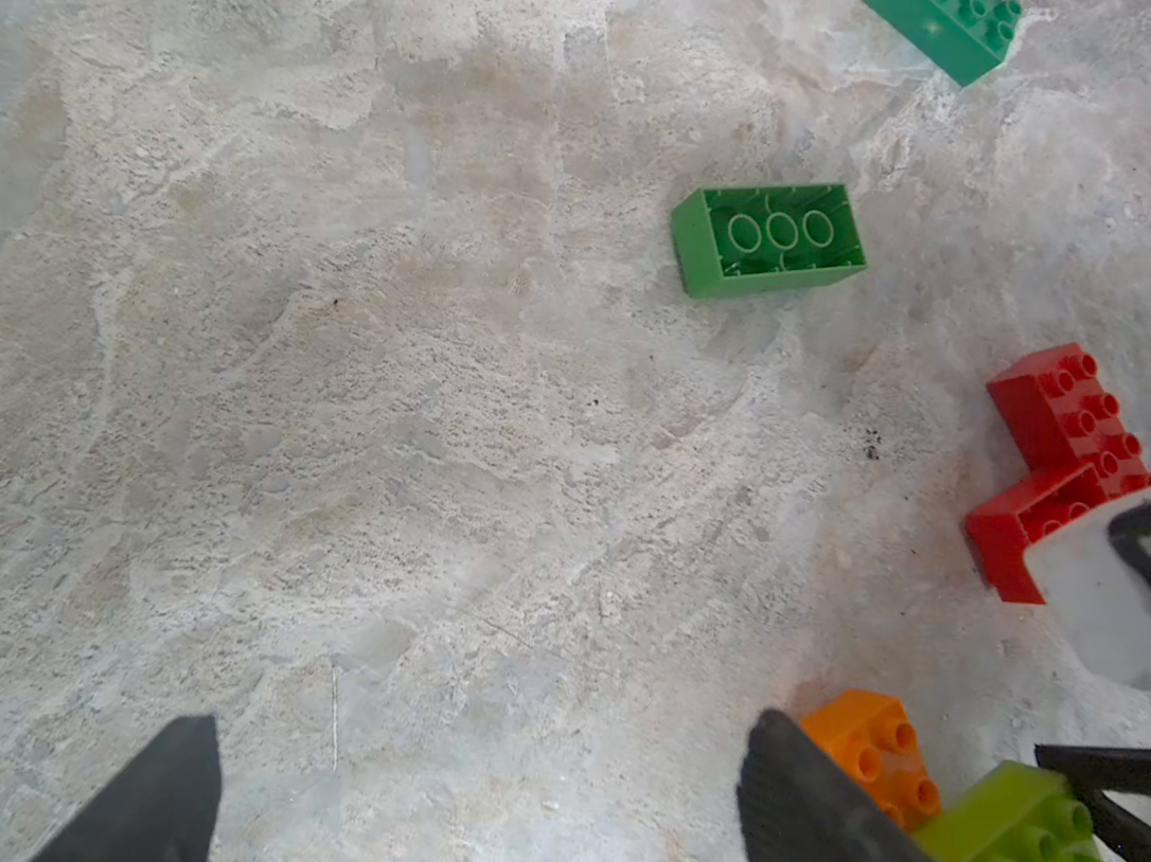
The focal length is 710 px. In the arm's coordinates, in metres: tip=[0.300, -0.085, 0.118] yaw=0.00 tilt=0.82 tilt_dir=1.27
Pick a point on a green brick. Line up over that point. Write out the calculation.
Green brick: pixel (759, 238)
Going straight down, the gripper lands at: (363, 651)
Error right in the image ≈ 0.124 m
Error up in the image ≈ 0.119 m
Image right, in the arm's axes = (cos(yaw), sin(yaw)) = (cos(0.00), sin(0.00)) = (1.000, 0.000)
Image up, in the arm's axes = (-sin(yaw), cos(yaw)) = (0.000, 1.000)
Move = error right × image right + error up × image up = 0.124 × (1.000, 0.000) + 0.119 × (0.000, 1.000) = (0.124, 0.119) m
Target = tip + move = (0.300, -0.085) + (0.124, 0.119) = (0.424, 0.034) m
Distance to move = √(0.124² + 0.119²) = 0.172 m
Lined up already (within 0.02 m)? 0.172 ≥ 0.02, so no
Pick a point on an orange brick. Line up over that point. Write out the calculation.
Orange brick: pixel (865, 733)
Going straight down, the gripper lands at: (363, 651)
Error right in the image ≈ 0.151 m
Error up in the image ≈ -0.025 m
Image right, in the arm's axes = (cos(yaw), sin(yaw)) = (cos(0.00), sin(0.00)) = (1.000, 0.000)
Image up, in the arm's axes = (-sin(yaw), cos(yaw)) = (0.000, 1.000)
Move = error right × image right + error up × image up = 0.151 × (1.000, 0.000) + (-0.025) × (0.000, 1.000) = (0.151, -0.025) m
Target = tip + move = (0.300, -0.085) + (0.151, -0.025) = (0.451, -0.110) m
Distance to move = √(0.151² + (-0.025)²) = 0.153 m
Lined up already (within 0.02 m)? 0.153 ≥ 0.02, so no
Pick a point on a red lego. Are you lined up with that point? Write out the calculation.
Red lego: pixel (1056, 406)
Going straight down, the gripper lands at: (363, 651)
Error right in the image ≈ 0.251 m
Error up in the image ≈ 0.073 m
Image right, in the arm's axes = (cos(yaw), sin(yaw)) = (cos(0.00), sin(0.00)) = (1.000, 0.000)
Image up, in the arm's axes = (-sin(yaw), cos(yaw)) = (0.000, 1.000)
Move = error right × image right + error up × image up = 0.251 × (1.000, 0.000) + 0.073 × (0.000, 1.000) = (0.251, 0.073) m
Target = tip + move = (0.300, -0.085) + (0.251, 0.073) = (0.551, -0.012) m
Distance to move = √(0.251² + 0.073²) = 0.261 m
Lined up (within 0.02 m)? 0.261 ≥ 0.02, so no
